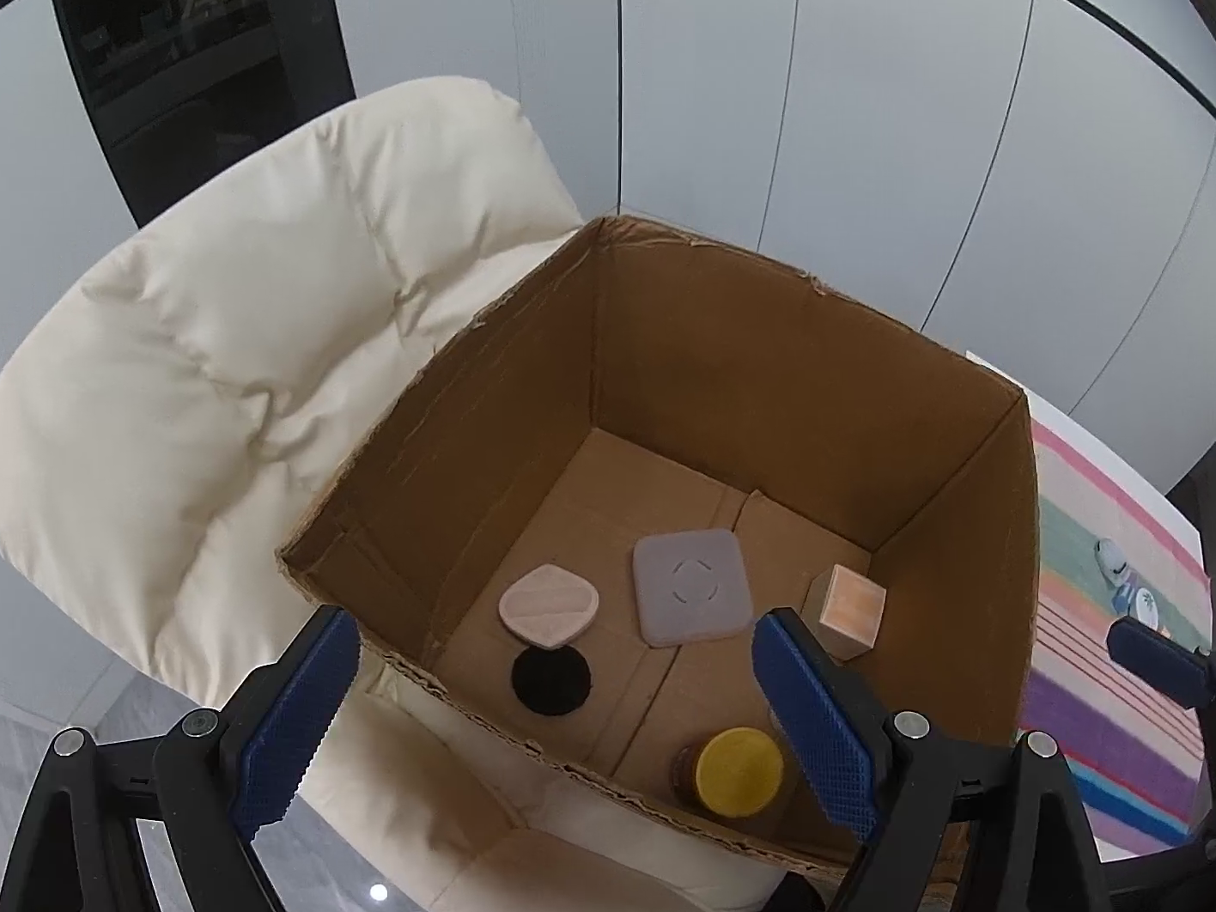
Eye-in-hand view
<question>At what distance from the camera does the gold-lidded jar at <738, 769> appear?</question>
<answer>around 26.1 cm</answer>
<question>What would you say the width of the black disc at <551, 679> is?</question>
<answer>around 5.6 cm</answer>
<question>how far away is the cream chair at <258, 370> from the camera in this shot</question>
<answer>around 30.2 cm</answer>
<question>Estimate the camera's range to the open cardboard box at <730, 336>.</question>
<answer>around 32.5 cm</answer>
